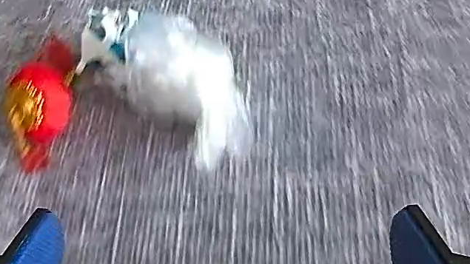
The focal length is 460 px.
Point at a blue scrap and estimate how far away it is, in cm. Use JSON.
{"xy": [183, 74], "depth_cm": 17.7}
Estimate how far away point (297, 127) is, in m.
0.192
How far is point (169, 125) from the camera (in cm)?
20.6
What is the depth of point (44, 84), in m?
0.199
